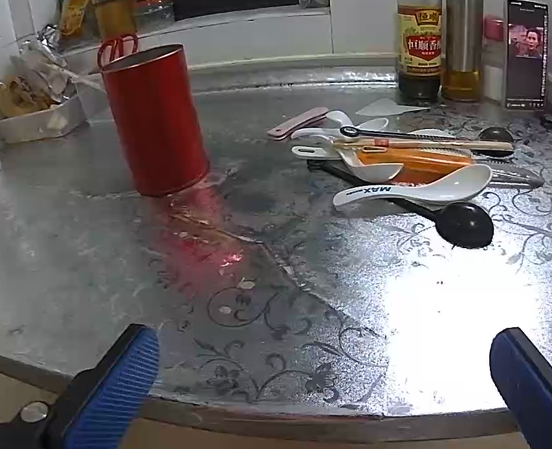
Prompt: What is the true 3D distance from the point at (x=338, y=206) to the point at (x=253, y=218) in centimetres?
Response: Around 7.6 cm.

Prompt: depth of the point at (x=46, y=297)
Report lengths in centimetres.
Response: The depth is 30.3 cm.

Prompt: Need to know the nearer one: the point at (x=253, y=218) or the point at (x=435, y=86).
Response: The point at (x=253, y=218) is closest.

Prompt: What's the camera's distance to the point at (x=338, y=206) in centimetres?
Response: The point at (x=338, y=206) sits about 35.3 cm away.

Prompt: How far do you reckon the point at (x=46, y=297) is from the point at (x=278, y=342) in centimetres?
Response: My estimate is 21.1 cm.

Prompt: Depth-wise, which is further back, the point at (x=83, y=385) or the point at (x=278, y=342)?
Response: Looks like the point at (x=278, y=342).

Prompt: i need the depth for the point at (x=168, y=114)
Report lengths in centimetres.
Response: Around 37.0 cm.

